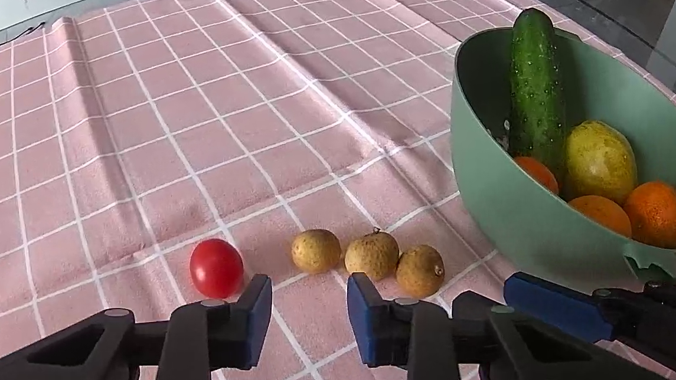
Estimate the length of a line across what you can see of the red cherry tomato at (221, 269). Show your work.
Real span ≈ 2.6 cm
Edge pixels: (189, 269), (242, 269)
Span in pixels = 242 - 189 = 53 px
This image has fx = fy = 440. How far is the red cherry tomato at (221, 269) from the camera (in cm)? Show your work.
Distance from the camera = focal length * real span / span in pixels = 440 * 2.6 / 53 = 21.6 cm
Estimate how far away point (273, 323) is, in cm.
20.7
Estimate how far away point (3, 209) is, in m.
0.238
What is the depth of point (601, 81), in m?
0.279
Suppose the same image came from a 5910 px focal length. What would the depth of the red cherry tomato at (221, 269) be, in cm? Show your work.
Distance from the camera = focal length * real span / span in pixels = 5910 * 2.6 / 53 = 289.9 cm
